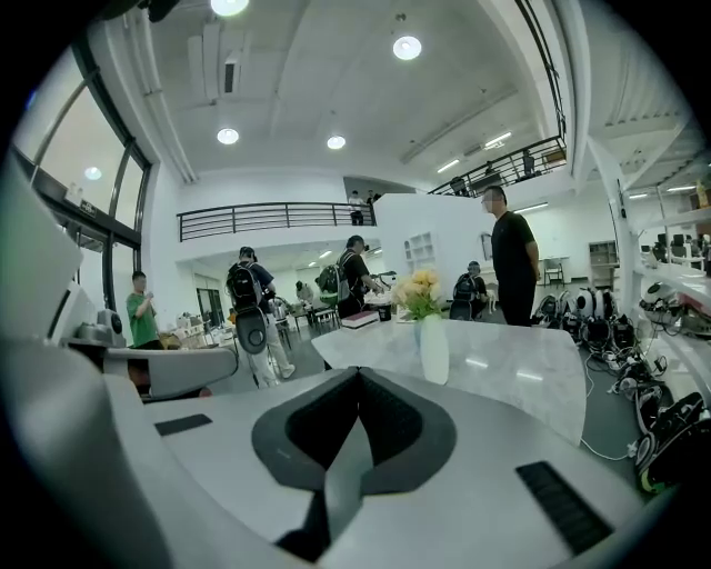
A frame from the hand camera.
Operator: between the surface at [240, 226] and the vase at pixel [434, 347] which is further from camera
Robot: surface at [240, 226]
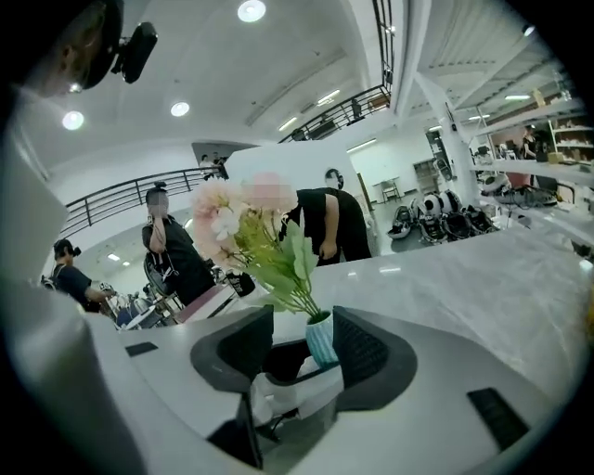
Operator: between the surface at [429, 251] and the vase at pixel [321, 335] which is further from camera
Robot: surface at [429, 251]
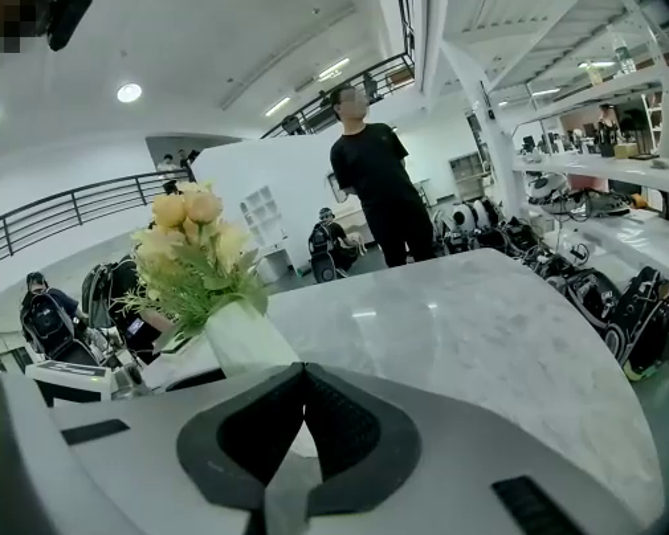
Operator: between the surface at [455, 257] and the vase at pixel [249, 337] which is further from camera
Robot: surface at [455, 257]
